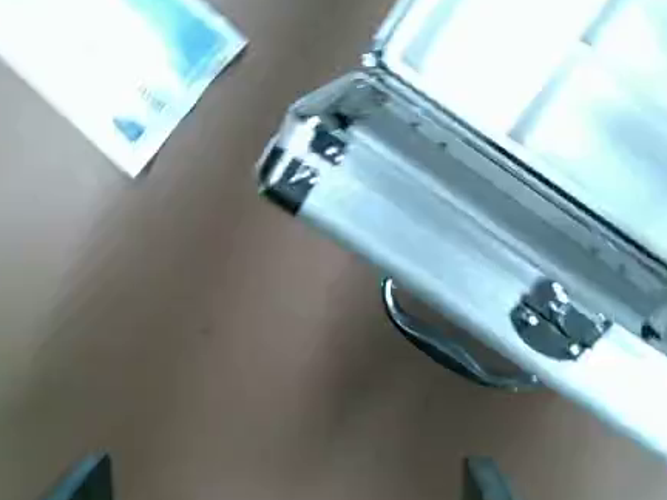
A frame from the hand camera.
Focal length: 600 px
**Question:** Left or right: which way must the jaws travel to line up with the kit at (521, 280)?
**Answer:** Right, judging by the image.

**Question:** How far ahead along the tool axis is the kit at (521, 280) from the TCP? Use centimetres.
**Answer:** 7.0 cm from the fingertips.

